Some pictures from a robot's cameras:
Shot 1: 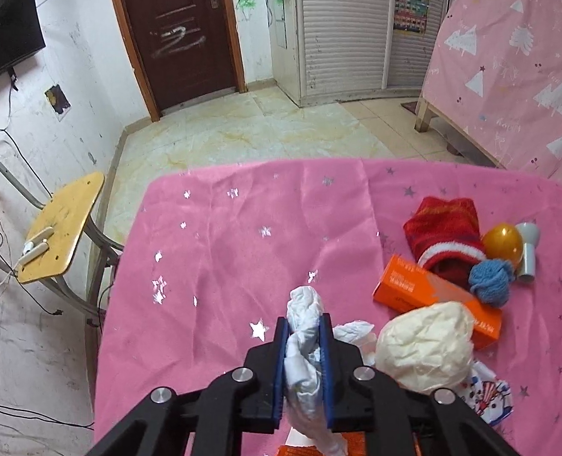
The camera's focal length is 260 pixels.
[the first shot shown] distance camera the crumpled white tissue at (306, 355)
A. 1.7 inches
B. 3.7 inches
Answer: B. 3.7 inches
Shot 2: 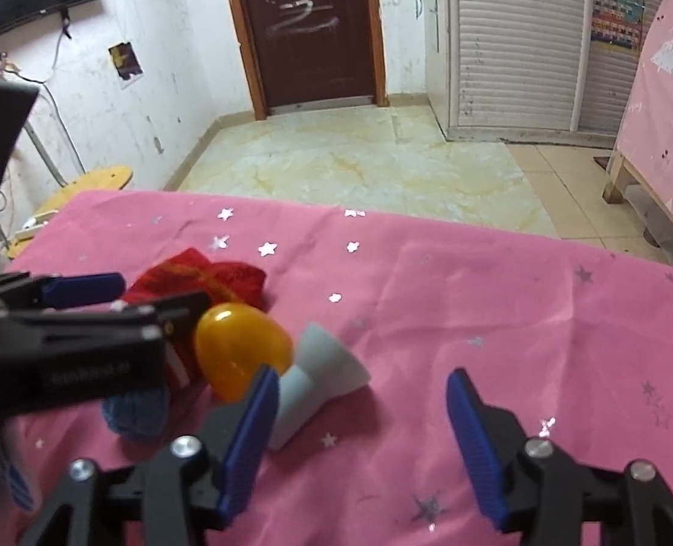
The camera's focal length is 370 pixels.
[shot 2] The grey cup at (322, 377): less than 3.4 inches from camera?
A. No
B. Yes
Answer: A. No
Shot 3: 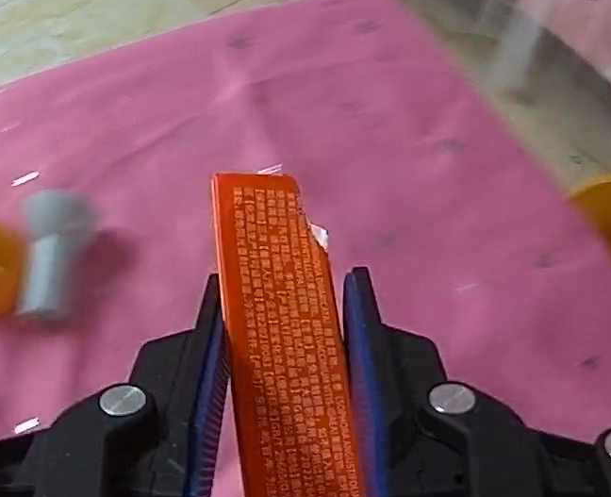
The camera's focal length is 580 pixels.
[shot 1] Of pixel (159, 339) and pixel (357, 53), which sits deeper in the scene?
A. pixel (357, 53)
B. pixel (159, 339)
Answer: A. pixel (357, 53)
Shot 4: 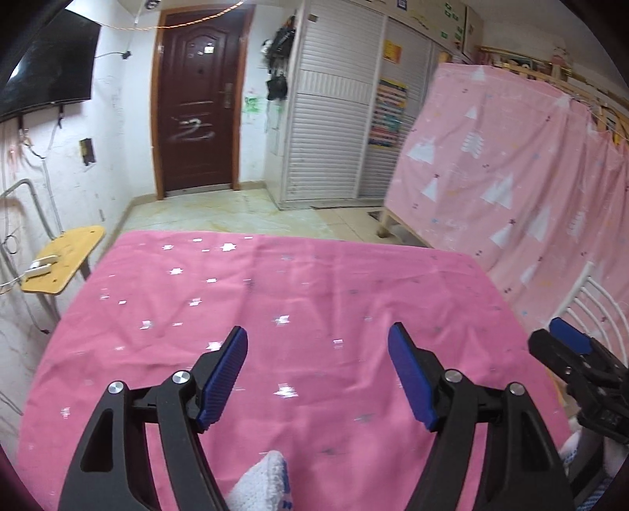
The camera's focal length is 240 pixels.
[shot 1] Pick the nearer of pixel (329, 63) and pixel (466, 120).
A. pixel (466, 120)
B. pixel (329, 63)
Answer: A. pixel (466, 120)
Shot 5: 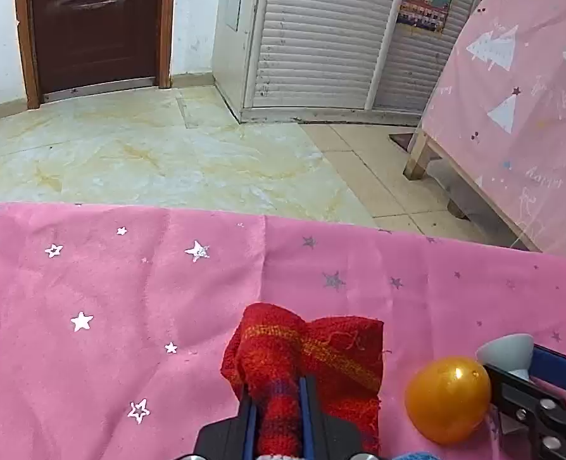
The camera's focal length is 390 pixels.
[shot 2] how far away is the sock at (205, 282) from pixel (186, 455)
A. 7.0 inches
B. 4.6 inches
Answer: B. 4.6 inches
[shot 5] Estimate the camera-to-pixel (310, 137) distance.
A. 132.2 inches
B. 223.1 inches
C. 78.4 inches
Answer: C. 78.4 inches
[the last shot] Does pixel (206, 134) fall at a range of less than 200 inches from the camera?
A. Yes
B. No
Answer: A. Yes
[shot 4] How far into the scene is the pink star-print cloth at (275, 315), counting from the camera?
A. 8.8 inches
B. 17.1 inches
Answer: A. 8.8 inches
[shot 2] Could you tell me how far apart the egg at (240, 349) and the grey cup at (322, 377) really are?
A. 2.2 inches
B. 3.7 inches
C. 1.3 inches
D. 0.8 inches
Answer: C. 1.3 inches
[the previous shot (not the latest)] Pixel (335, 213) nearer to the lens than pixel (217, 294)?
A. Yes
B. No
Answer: B. No
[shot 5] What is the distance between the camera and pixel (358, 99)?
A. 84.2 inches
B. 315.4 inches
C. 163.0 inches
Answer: A. 84.2 inches
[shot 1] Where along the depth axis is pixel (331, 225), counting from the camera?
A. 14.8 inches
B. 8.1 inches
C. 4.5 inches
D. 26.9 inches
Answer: B. 8.1 inches
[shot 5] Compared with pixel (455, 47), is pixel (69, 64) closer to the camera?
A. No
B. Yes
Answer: A. No
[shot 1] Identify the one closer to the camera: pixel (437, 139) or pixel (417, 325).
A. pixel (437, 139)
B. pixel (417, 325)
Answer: B. pixel (417, 325)
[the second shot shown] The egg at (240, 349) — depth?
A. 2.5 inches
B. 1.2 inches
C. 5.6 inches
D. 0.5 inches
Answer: C. 5.6 inches
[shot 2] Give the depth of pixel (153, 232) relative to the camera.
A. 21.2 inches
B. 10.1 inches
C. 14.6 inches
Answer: B. 10.1 inches
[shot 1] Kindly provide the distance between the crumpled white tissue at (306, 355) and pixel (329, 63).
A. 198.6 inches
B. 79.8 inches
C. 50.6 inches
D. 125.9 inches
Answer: B. 79.8 inches
